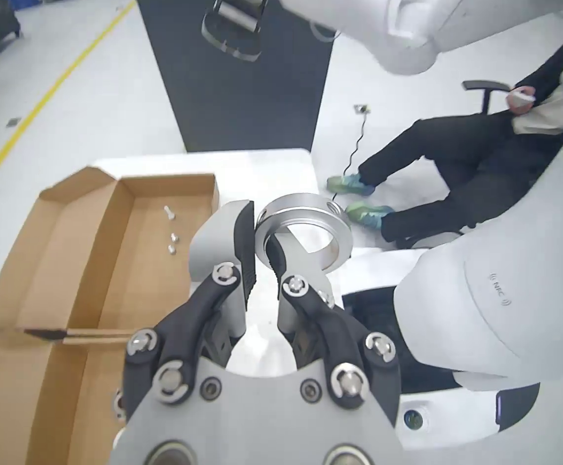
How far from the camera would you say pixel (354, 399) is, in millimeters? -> 59
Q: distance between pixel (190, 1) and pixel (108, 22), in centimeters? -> 353.6
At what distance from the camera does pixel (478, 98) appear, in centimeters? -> 215.0
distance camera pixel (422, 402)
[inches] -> 25.8
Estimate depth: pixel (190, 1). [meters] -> 0.725
